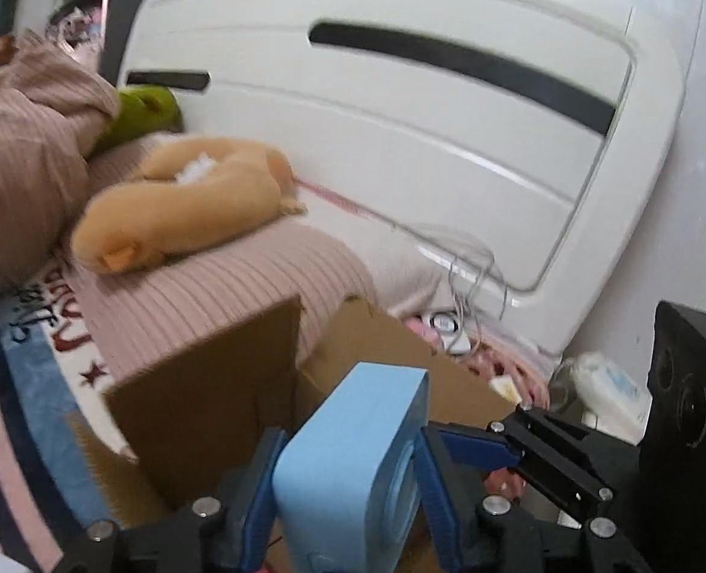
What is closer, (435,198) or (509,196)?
(509,196)

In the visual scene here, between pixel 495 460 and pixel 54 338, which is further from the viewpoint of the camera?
pixel 54 338

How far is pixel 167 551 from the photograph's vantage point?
5.3cm

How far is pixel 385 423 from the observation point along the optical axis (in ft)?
0.342

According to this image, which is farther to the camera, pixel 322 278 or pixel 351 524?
pixel 322 278

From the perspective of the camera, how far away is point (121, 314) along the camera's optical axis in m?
0.350

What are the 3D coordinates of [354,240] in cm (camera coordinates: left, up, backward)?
(-0.2, 5.8, -45.7)

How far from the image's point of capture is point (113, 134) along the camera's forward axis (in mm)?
557

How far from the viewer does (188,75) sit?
2.549ft

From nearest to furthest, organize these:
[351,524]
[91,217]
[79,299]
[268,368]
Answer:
[351,524] < [268,368] < [91,217] < [79,299]

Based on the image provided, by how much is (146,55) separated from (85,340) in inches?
39.62

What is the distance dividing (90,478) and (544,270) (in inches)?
23.63

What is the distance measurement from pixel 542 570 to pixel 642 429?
0.542 metres

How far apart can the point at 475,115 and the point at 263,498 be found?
1.762 feet

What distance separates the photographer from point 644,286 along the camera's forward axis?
0.475 metres

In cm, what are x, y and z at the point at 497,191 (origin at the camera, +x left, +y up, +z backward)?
(-20.3, 14.1, -48.9)

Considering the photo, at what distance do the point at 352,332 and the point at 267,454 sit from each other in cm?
15.6

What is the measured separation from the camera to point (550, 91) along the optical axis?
1.339ft

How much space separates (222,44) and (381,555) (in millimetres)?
946

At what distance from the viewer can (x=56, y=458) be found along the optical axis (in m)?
0.241

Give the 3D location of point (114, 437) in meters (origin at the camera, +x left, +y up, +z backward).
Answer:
(0.234, -0.138, -0.283)

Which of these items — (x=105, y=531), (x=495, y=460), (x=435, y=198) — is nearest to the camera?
(x=105, y=531)

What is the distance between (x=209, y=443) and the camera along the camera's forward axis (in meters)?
0.219
